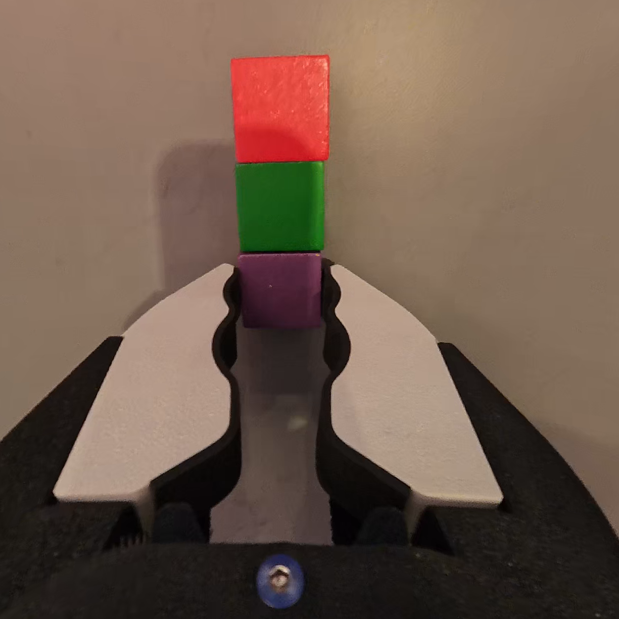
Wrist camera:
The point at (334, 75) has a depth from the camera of 12.3 centimeters.
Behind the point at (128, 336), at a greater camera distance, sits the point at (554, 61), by 3.1 centimeters.
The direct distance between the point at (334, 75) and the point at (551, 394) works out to 14.4 centimeters.
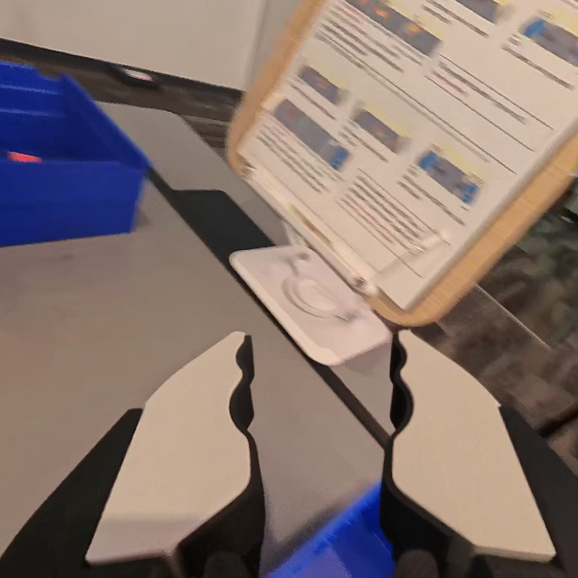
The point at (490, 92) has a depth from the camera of 35.4 centimeters.
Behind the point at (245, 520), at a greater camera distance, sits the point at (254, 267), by 51.0 centimeters.
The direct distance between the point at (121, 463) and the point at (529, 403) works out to 222.6 centimeters.
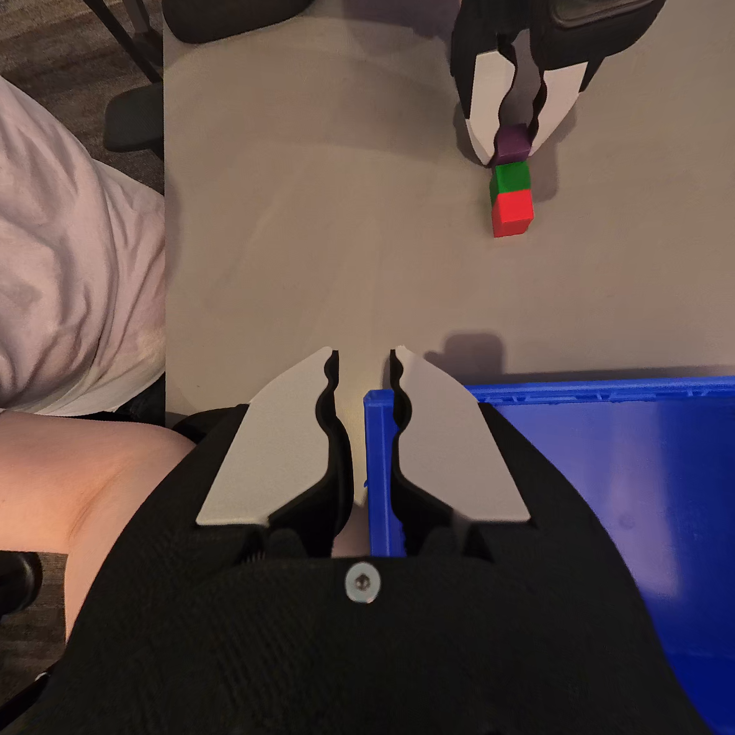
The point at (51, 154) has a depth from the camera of 30.5 centimeters.
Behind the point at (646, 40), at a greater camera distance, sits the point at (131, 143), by 22.3 centimeters.
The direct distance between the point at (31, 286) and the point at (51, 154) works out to 13.7 centimeters.
